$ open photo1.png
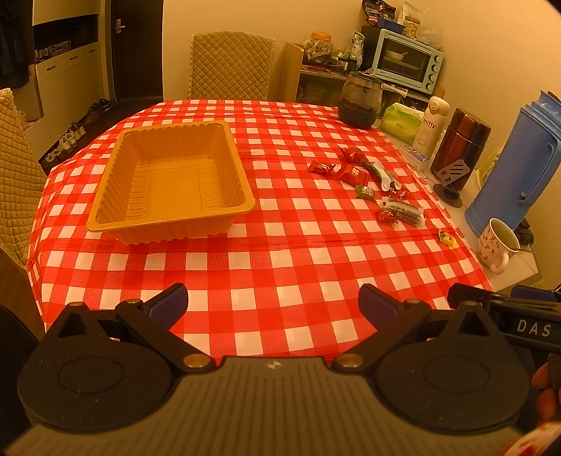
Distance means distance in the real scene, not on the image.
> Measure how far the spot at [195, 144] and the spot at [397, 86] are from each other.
128.2 cm.
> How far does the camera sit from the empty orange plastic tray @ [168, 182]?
42.6 cm.
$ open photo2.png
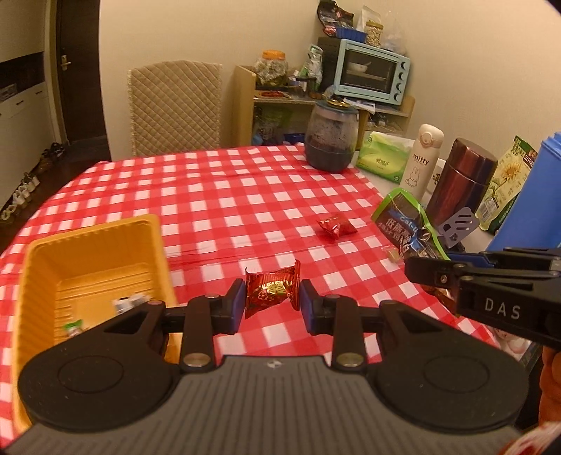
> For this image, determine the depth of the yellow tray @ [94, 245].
29.9 cm.
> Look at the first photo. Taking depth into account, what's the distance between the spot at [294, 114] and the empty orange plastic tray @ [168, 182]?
46.9 cm.
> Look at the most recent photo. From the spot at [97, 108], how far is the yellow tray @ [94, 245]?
294.0 cm.
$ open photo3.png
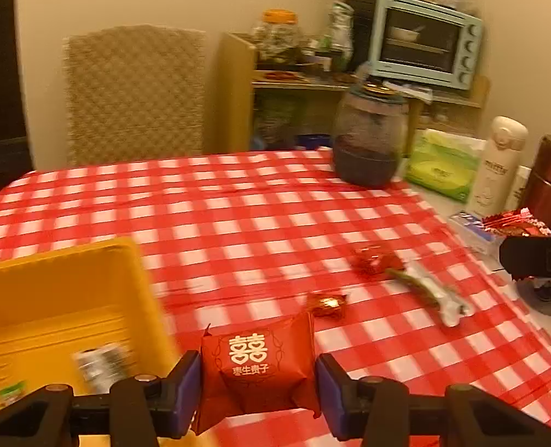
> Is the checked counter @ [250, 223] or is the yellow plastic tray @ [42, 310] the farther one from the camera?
The checked counter.
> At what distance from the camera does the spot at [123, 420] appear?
7.5 cm.
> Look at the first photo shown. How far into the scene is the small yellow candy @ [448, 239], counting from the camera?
39.8 cm.
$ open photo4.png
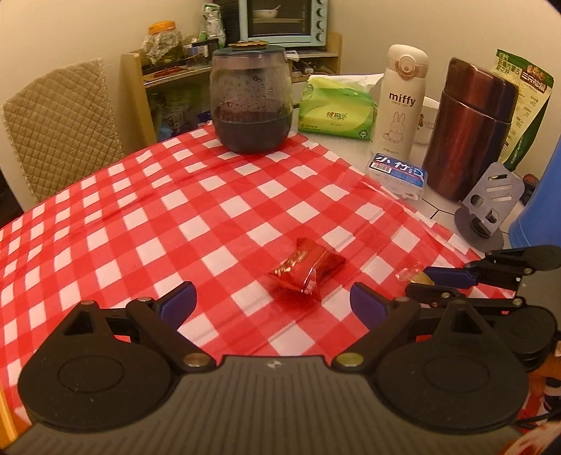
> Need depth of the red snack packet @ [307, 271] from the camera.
20.6 cm.
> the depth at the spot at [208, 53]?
79.3 cm.
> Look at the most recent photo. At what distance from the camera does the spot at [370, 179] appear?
31.8 cm.
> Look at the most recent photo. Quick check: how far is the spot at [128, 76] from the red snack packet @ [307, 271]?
100.3 cm.
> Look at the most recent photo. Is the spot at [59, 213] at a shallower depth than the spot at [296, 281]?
Nope.
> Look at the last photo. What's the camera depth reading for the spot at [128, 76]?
77.2 cm.
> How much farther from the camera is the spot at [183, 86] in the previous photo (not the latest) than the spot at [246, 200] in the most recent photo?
88.1 cm.
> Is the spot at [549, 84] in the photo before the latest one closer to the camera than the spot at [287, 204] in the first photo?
Nope.
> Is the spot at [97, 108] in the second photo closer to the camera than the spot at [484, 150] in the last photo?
Nope.
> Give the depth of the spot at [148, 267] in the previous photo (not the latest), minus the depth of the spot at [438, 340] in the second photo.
39.8 cm.
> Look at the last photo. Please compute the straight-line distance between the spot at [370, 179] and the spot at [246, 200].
16.0 cm.
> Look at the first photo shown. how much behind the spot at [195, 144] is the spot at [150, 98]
226.4 cm.
